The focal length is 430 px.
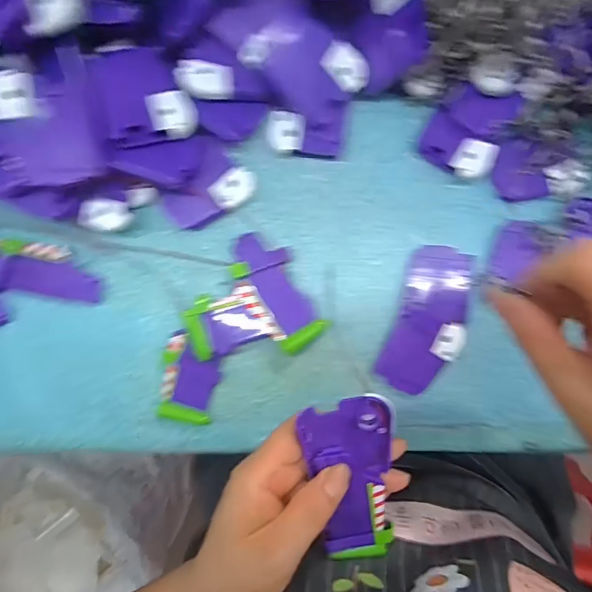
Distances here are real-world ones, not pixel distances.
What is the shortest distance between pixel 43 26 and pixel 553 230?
347 mm

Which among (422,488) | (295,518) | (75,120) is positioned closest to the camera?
(295,518)

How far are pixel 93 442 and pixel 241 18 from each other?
316mm

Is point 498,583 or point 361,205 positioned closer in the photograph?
point 498,583

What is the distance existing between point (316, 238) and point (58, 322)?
200 mm

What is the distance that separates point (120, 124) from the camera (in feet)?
0.940

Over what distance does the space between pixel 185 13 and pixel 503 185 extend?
23.6 centimetres

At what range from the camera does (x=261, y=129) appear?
32.2 centimetres

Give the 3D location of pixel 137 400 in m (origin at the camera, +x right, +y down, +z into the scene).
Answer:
(-0.116, 0.079, 0.331)

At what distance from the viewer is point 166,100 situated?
295mm

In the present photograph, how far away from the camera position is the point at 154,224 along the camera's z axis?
1.090ft

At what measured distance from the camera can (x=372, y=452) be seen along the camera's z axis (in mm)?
237

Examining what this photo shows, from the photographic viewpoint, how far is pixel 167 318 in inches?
13.09

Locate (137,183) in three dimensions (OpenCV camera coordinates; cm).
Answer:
(-10.9, -7.7, 32.5)

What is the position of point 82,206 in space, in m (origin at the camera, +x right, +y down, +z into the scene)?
(-0.141, -0.058, 0.314)

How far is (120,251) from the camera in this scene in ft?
1.105

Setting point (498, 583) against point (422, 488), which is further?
point (422, 488)

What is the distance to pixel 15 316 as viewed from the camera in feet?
1.119

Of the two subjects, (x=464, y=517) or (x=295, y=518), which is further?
(x=464, y=517)

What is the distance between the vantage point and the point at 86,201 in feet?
1.031

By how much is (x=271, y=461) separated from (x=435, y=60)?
264mm

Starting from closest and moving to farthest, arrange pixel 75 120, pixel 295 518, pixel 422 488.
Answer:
pixel 295 518
pixel 75 120
pixel 422 488

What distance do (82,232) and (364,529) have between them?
0.283 meters
